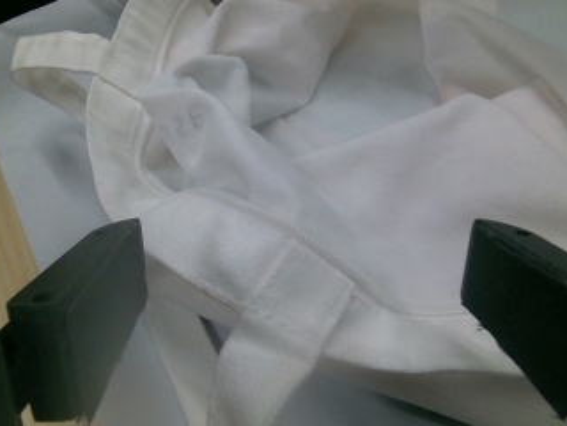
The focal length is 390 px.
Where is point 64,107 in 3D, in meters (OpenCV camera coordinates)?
(-0.146, -0.070, 0.250)

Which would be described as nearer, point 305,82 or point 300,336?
point 300,336

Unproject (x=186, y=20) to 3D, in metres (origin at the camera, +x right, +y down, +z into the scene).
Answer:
(-0.063, -0.126, 0.249)

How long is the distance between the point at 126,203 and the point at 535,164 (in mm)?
161

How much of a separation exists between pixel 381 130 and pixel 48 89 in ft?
0.679

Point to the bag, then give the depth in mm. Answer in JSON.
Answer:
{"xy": [388, 178], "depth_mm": 171}

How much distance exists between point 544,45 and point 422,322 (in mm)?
190

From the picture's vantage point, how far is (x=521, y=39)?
0.225 meters

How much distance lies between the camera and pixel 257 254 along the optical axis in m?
0.108

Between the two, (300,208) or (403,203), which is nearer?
(300,208)

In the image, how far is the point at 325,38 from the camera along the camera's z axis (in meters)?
0.262

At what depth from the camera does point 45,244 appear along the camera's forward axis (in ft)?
0.727

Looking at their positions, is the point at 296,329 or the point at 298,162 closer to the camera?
the point at 296,329

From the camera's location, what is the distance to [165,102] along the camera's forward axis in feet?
0.516

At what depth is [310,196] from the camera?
0.137 m

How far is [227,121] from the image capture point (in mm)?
142

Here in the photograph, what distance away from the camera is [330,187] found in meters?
0.175
